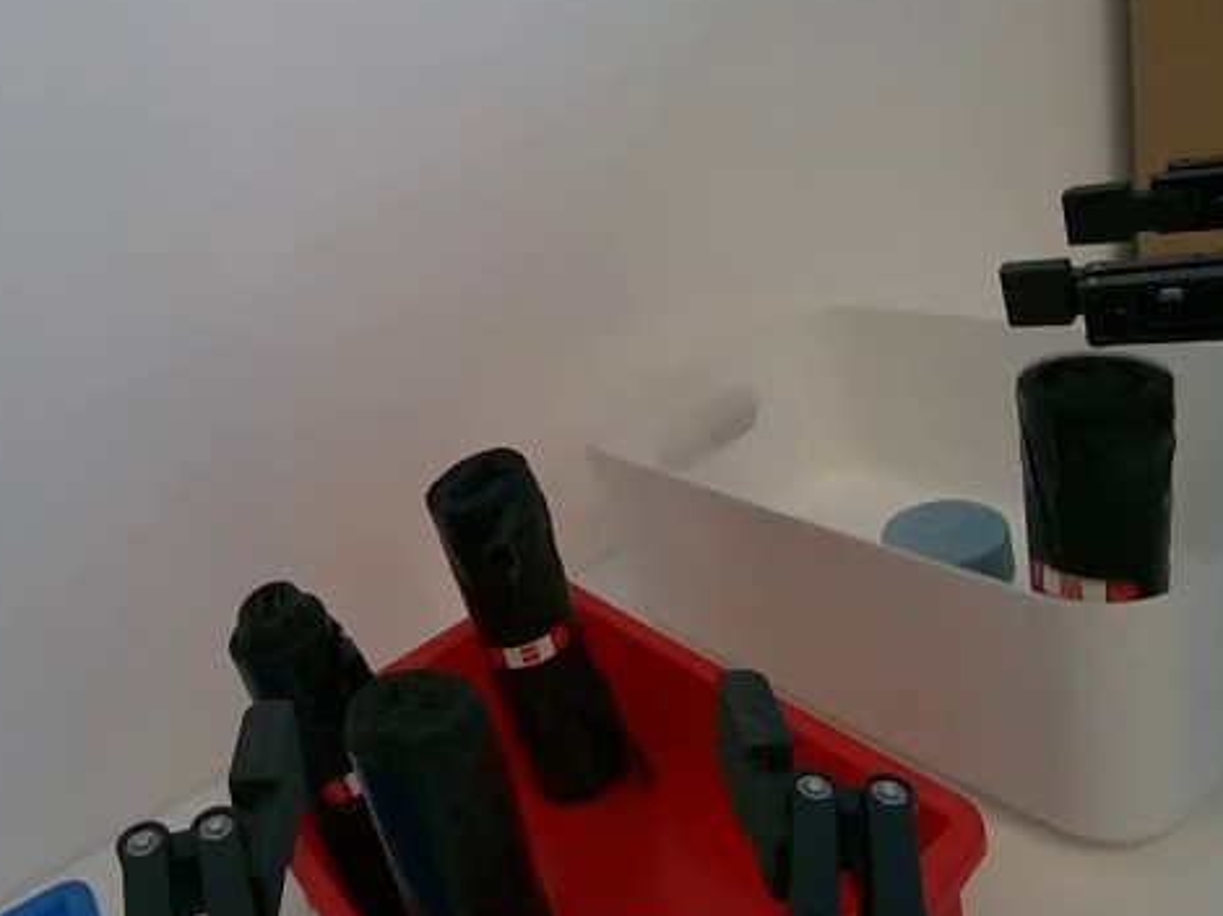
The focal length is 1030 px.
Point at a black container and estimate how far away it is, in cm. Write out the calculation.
Location: (441, 802)
Edges: (375, 825), (510, 786)
Apparent size = √((510 - 375)² + (825 - 786)²) = 141 px
Physical size ≈ 3.9 cm
Distance from the camera = focal length · physical size / apparent size = 1030 · 3.9 / 141 = 28.5 cm
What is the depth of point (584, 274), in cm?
59.6
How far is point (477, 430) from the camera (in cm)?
58.0
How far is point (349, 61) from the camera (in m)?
0.508
